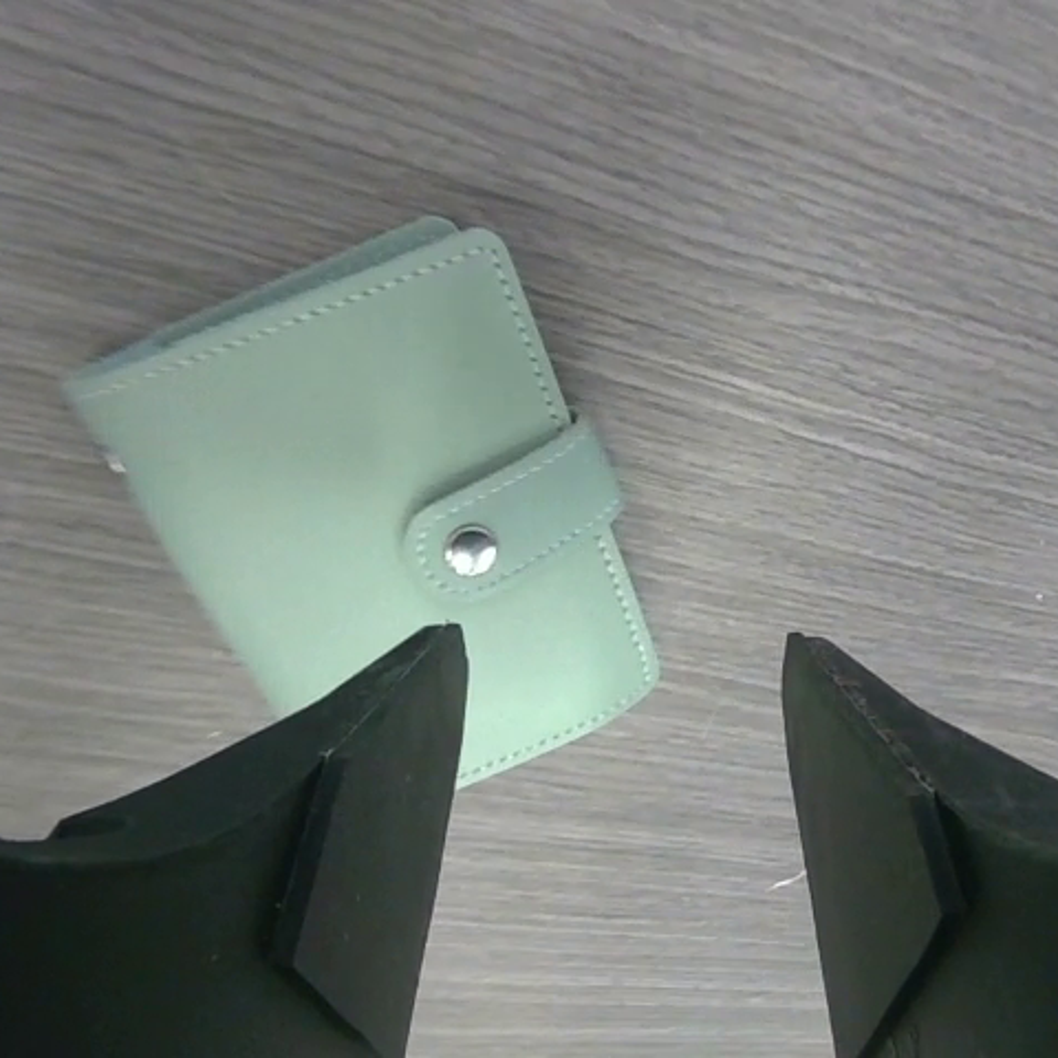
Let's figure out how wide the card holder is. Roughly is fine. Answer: Roughly 0.08 m.
